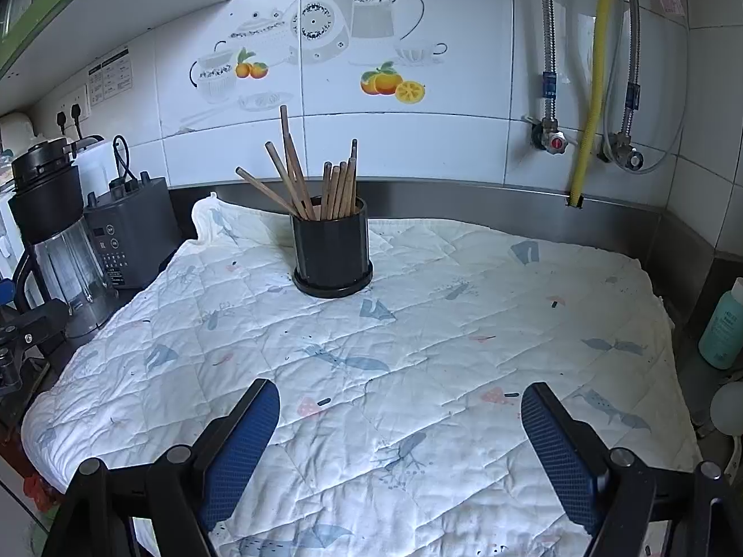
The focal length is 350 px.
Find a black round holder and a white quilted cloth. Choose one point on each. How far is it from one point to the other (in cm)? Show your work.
Black round holder: pixel (334, 266), depth ≈ 44.4 cm
White quilted cloth: pixel (401, 502), depth ≈ 22.8 cm
Offset in the image plane ≈ 20.7 cm
Depth offset = 44.4 - 22.8 = 21.6 cm
Straight-line distance = √(offset in the image plane² + depth offset²) = √(20.7² + 21.6²) = 29.9 cm
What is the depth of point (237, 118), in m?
0.520
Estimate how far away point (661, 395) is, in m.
0.294
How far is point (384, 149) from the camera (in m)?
0.531
